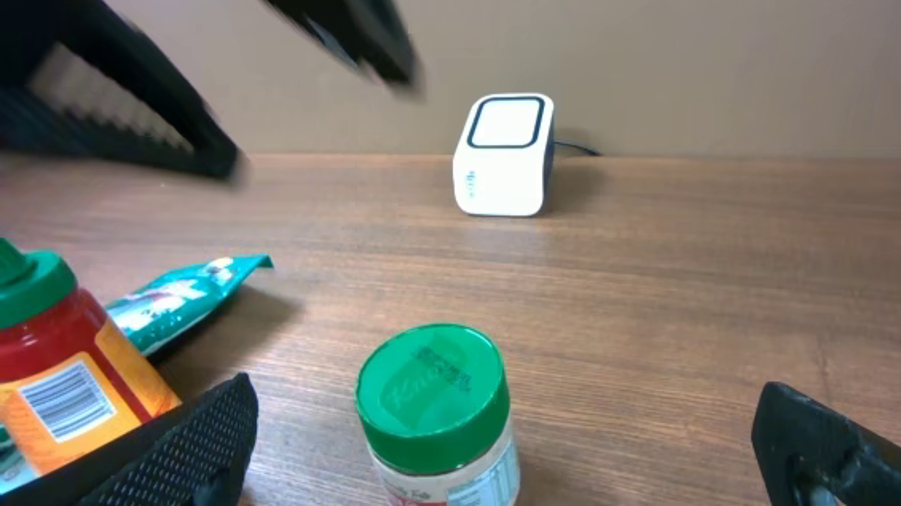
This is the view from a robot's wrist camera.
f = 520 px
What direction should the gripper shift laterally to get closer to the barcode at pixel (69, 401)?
left
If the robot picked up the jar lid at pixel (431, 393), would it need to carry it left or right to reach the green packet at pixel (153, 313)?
left
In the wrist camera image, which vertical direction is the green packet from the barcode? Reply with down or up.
up
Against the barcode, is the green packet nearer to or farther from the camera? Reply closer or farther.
farther
